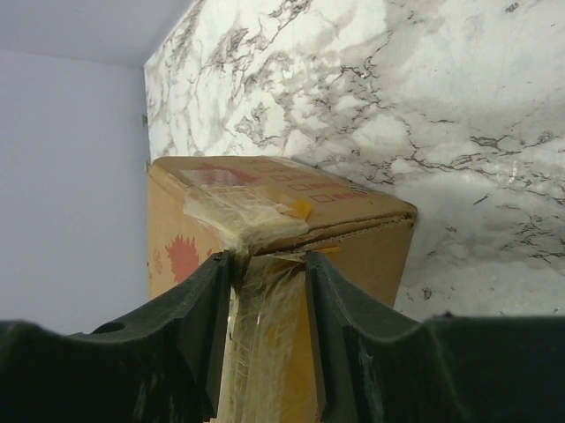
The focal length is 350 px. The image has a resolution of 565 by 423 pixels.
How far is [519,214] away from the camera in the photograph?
162 mm

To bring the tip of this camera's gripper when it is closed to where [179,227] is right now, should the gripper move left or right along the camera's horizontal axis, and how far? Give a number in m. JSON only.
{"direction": "left", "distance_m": 0.052}

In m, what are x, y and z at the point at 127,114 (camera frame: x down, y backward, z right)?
(-0.217, -0.744, -0.341)

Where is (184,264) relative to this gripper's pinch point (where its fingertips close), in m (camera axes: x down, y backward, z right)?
(0.009, -0.042, -0.050)

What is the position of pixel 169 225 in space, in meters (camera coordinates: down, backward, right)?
(0.007, -0.204, -0.068)

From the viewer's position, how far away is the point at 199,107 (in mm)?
473

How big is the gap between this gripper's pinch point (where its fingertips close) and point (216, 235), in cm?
2.6

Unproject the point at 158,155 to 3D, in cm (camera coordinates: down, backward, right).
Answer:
(-11.4, -66.8, -24.5)

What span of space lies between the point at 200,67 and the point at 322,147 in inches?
10.72

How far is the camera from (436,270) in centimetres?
20.1

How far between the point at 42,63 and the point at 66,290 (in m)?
0.451

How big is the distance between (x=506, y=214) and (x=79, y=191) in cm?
76.1

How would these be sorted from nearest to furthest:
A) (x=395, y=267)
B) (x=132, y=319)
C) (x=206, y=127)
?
1. (x=132, y=319)
2. (x=395, y=267)
3. (x=206, y=127)

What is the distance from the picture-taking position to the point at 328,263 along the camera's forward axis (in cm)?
12.2

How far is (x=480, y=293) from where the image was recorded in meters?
0.181

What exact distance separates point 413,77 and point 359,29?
58mm

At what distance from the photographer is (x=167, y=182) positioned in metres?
0.204

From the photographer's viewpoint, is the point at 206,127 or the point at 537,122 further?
the point at 206,127

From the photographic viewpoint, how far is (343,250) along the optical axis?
0.541ft

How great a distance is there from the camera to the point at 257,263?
0.443 feet

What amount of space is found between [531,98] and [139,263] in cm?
79.0

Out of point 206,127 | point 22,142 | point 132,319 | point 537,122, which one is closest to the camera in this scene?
point 132,319

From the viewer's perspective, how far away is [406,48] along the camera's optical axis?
203 mm

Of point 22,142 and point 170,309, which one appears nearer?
point 170,309

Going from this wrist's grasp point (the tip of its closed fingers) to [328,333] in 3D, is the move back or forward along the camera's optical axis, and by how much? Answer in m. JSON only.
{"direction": "back", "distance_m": 0.065}

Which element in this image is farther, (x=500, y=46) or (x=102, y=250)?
(x=102, y=250)

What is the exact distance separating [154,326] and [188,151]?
482 millimetres
